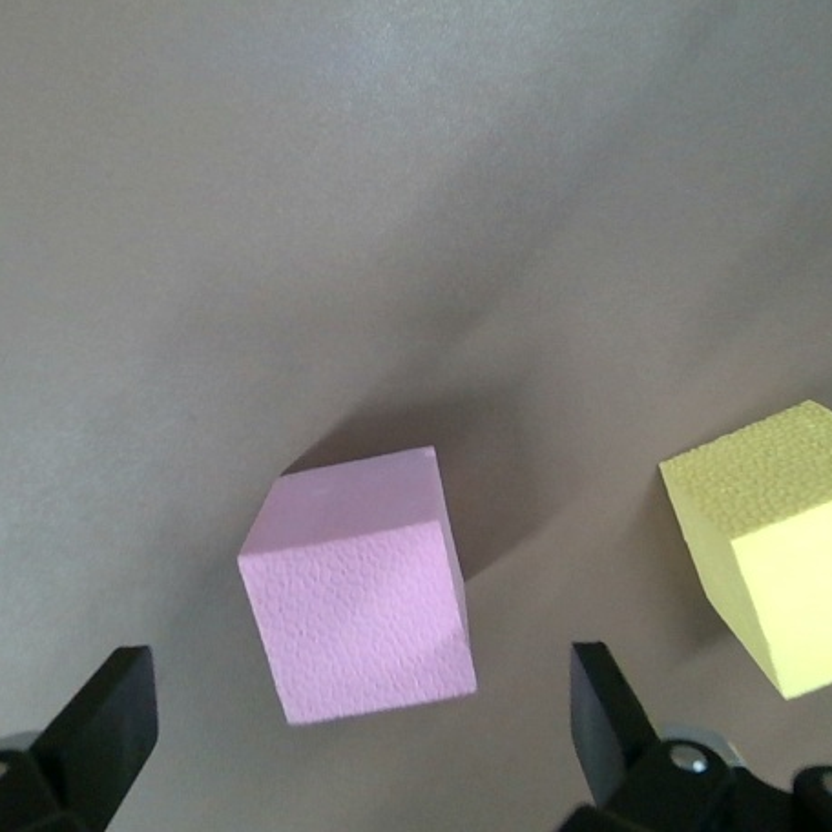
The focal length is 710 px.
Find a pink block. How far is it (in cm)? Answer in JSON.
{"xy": [358, 586], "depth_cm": 20.1}
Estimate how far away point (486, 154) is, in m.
0.231
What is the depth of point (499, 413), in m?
0.256
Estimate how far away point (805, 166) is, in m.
0.234
